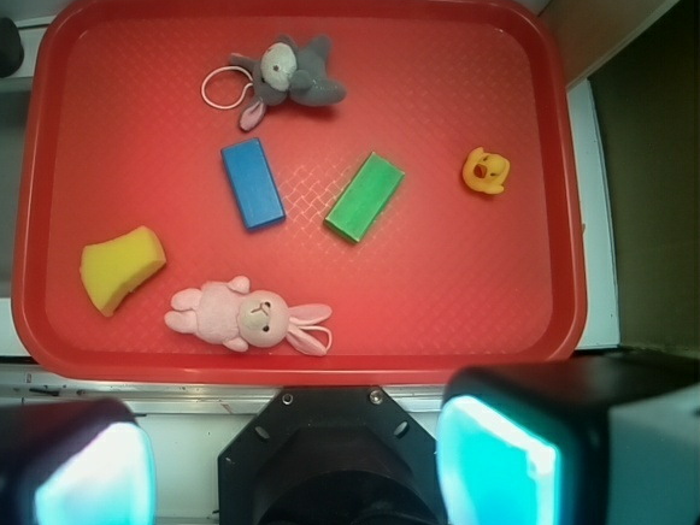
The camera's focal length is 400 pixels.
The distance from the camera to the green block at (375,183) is 28 cm.
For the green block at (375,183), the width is 3 cm.
